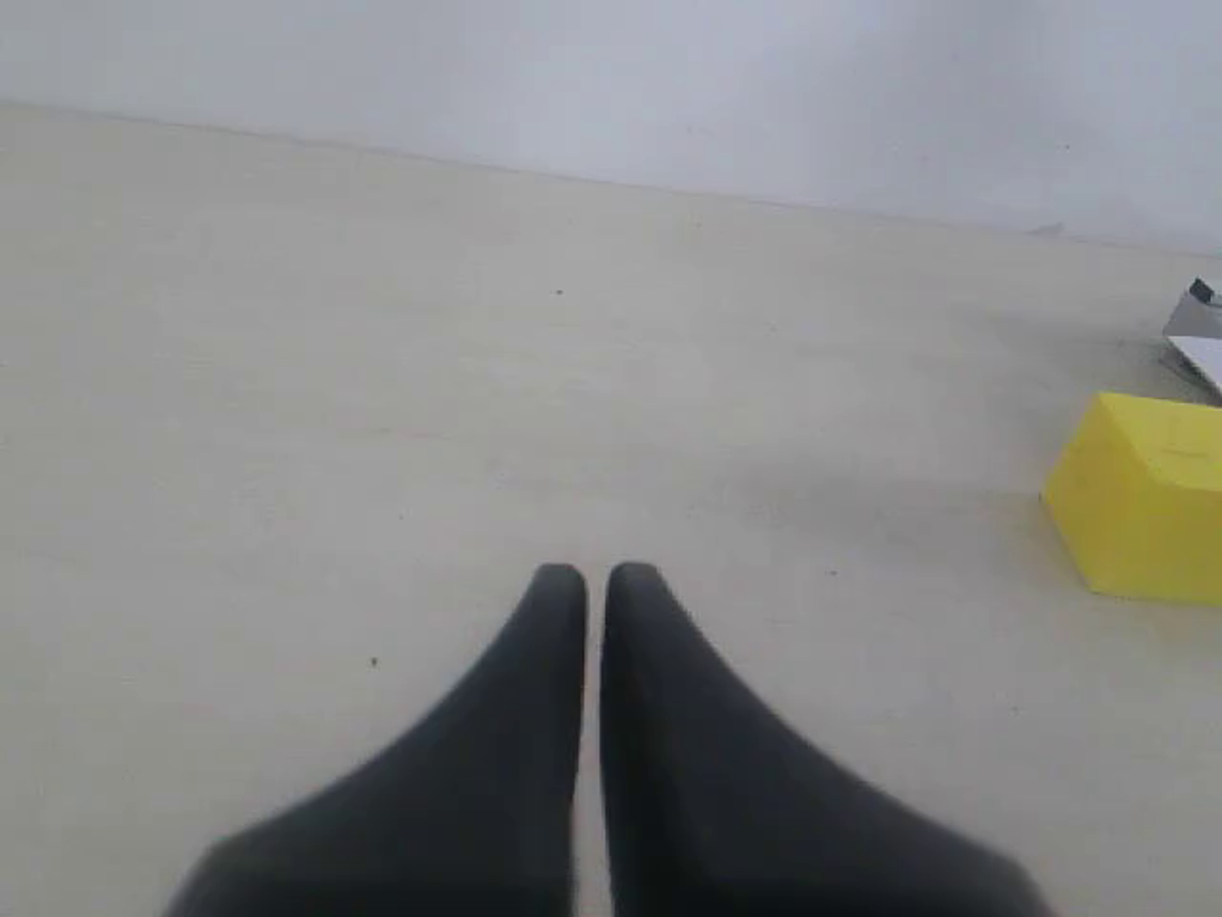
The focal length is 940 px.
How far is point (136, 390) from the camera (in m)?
0.412
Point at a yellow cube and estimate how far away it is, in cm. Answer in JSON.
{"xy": [1135, 486], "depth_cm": 36.7}
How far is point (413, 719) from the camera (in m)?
0.296
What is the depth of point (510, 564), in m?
0.356
